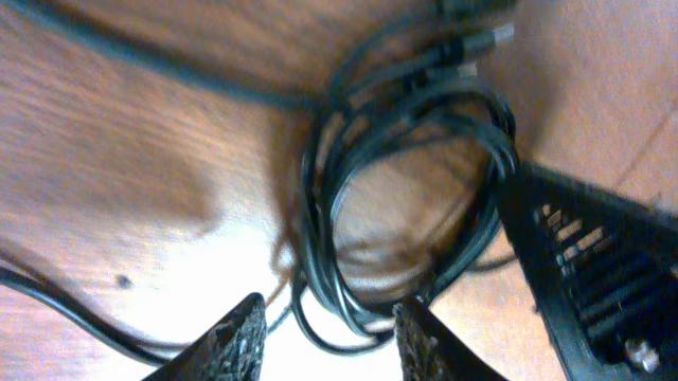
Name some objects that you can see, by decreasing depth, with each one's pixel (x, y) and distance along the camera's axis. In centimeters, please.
coiled black cable: [422, 101], 11.6 cm
black plastic part: [599, 266], 10.8 cm

